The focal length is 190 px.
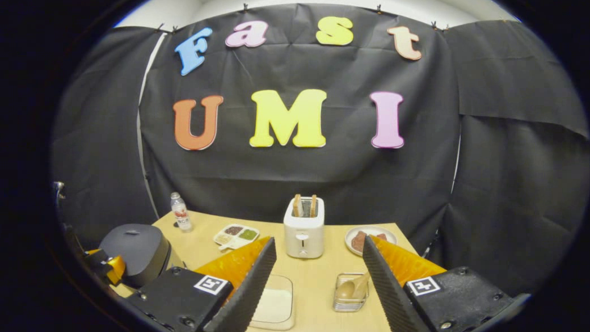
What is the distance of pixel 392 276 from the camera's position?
0.232 ft

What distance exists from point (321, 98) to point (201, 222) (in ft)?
2.792

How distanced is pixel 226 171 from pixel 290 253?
1.743 feet

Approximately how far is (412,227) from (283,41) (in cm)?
131.2

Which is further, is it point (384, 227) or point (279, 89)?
point (279, 89)

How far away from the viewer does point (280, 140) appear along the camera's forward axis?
0.809 metres

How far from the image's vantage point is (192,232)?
647 millimetres

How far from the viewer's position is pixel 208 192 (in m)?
0.862

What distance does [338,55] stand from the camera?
0.709 meters

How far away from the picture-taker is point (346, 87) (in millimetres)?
739

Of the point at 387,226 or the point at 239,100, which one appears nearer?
the point at 387,226

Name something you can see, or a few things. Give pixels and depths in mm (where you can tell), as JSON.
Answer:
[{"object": "table", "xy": [317, 330]}, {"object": "wooden spoon", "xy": [353, 286], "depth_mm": 294}]

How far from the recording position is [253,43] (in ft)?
2.341

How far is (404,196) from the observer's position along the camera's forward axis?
0.765 m

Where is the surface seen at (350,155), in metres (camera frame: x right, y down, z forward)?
(0.245, -0.052, 0.775)

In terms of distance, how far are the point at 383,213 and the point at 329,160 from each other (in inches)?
16.05

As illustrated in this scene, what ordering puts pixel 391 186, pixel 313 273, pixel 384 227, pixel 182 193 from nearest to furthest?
pixel 313 273 < pixel 384 227 < pixel 391 186 < pixel 182 193

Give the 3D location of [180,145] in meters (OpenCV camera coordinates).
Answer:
(-0.602, -0.121, 0.807)
